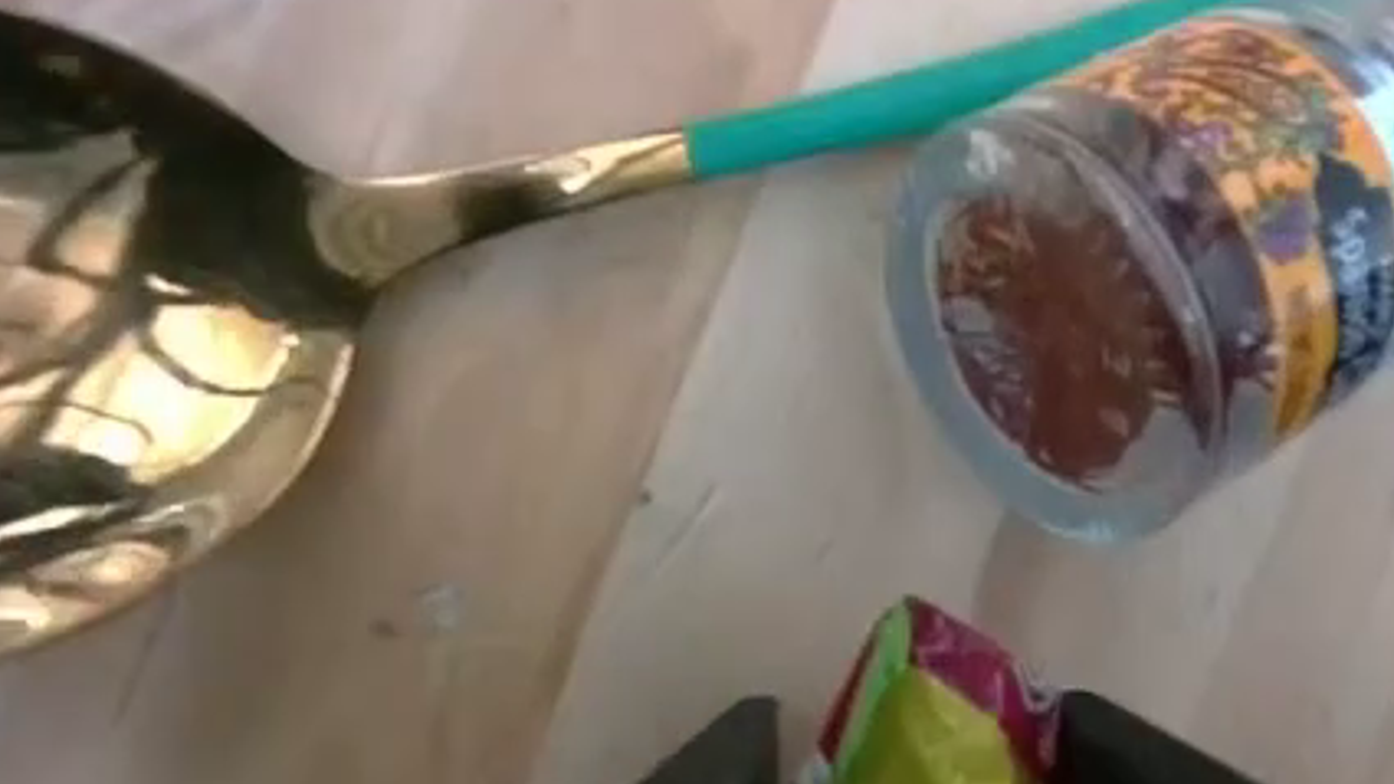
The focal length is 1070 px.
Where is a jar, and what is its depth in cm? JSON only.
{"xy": [1202, 227], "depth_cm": 8.2}
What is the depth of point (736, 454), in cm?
10.8
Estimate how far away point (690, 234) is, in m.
0.10
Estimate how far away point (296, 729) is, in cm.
9.3
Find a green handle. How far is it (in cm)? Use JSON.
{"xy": [903, 103], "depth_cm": 10.3}
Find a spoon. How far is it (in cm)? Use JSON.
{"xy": [73, 280], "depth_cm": 7.7}
